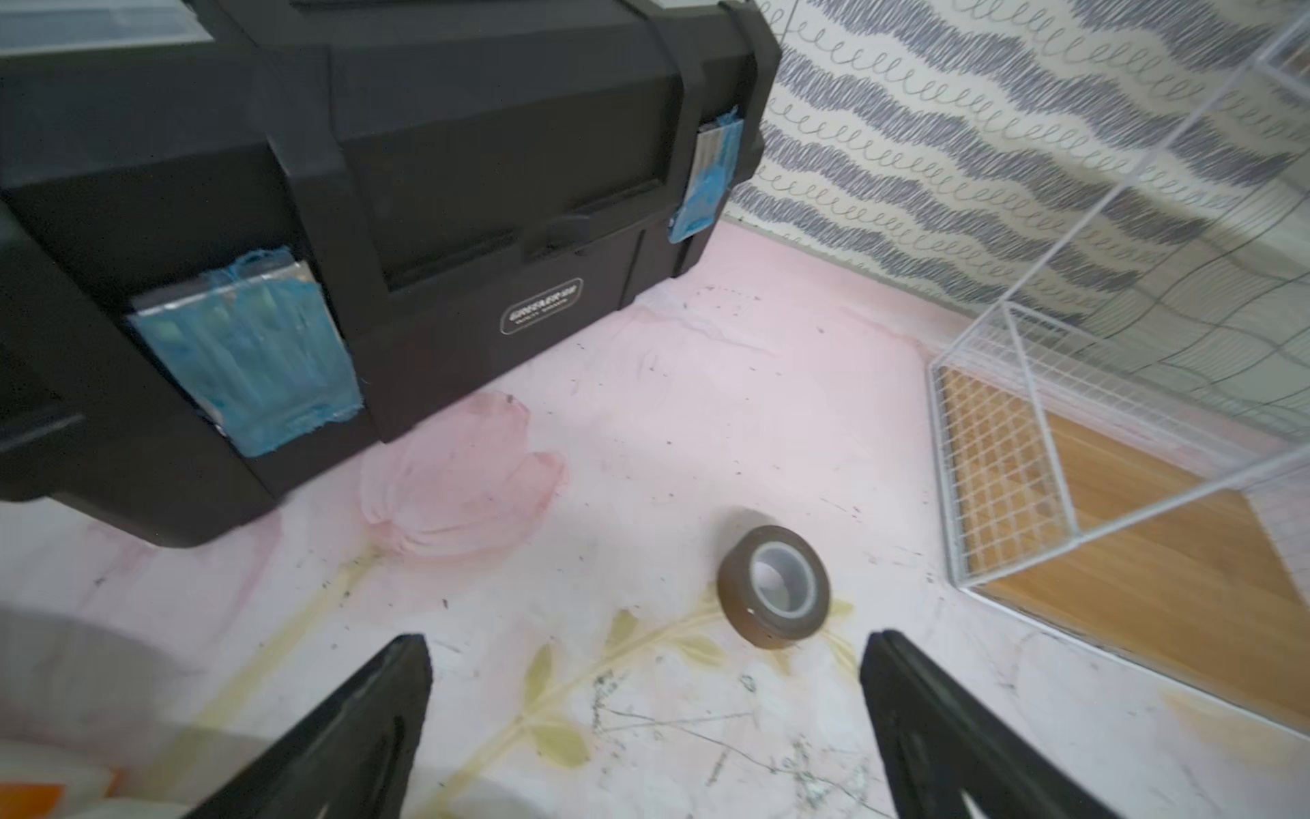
Q1. Could you tell me whether the brown tape roll @ (775, 595) would fit into a gap 7.6 cm wide? (Y/N)
A1. Y

Q2. Where along the depth axis is the brown tape roll @ (775, 595), counting from the camera?
A2. 25.1 cm

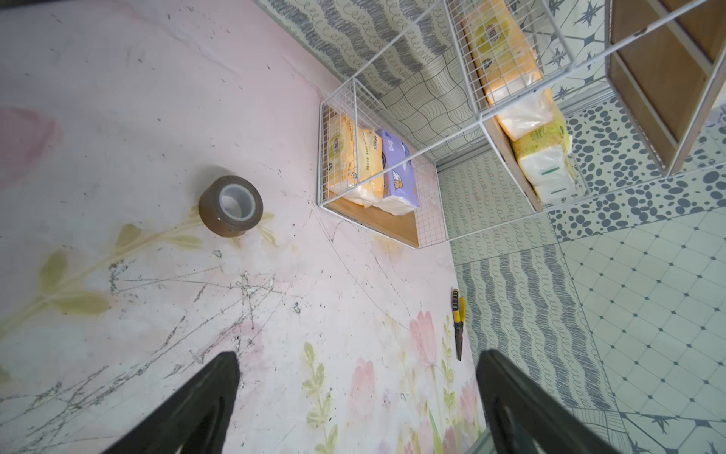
Q3. Where along the depth axis is the purple box @ (399, 202), counting from the camera?
A3. 46.7 cm

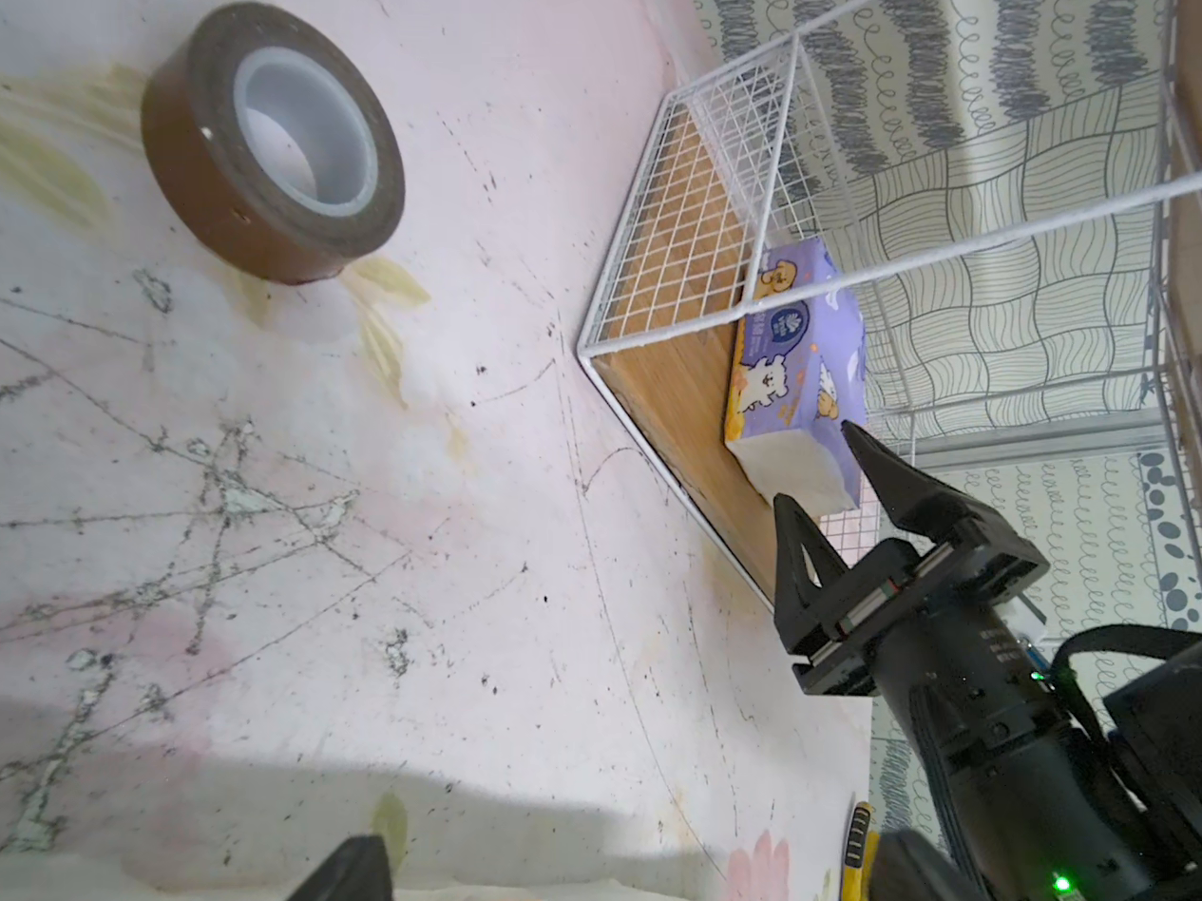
Q4. Where along the depth axis is the brown tape roll @ (285, 187), counting from the camera?
A4. 15.7 cm

